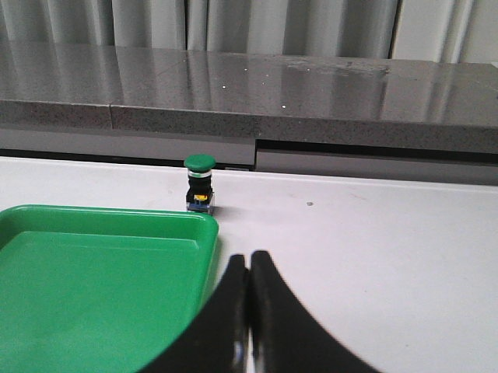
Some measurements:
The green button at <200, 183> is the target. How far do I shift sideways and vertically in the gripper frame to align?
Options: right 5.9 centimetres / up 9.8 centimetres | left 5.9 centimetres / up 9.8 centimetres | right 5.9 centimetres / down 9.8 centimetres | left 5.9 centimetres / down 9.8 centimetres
left 5.9 centimetres / down 9.8 centimetres
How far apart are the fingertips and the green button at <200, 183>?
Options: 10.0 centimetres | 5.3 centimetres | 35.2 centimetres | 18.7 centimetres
35.2 centimetres
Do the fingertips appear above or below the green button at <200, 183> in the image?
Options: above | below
below
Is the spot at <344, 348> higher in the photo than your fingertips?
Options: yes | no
no
